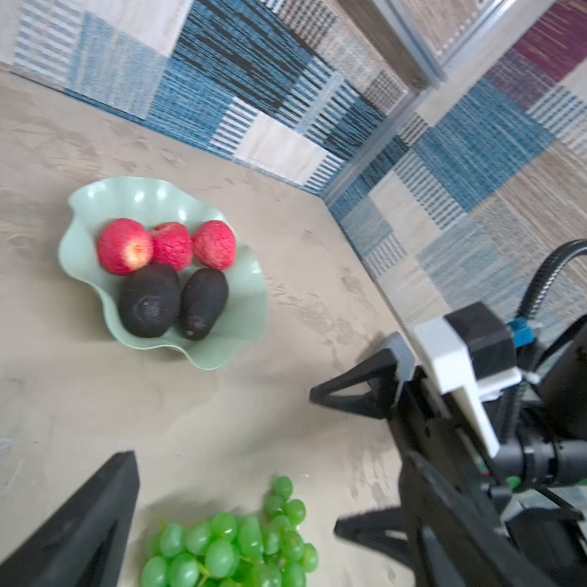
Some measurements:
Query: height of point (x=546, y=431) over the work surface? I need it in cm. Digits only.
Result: 22.7
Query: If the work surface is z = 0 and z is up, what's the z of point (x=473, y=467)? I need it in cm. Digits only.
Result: 19.5
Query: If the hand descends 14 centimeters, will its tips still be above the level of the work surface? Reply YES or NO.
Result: YES
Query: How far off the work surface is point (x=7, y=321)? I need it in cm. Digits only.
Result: 0.0
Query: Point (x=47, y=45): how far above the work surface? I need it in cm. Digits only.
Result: 3.6
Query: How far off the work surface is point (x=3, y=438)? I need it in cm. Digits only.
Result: 0.0
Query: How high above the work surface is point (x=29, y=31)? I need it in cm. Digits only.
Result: 4.4
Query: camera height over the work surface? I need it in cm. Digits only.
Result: 29.4
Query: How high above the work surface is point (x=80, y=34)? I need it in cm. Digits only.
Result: 6.9
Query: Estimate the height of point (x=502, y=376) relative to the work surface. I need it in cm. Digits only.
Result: 24.1
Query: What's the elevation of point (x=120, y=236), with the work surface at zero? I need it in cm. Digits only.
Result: 5.3
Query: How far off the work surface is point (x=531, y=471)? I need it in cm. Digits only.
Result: 20.9
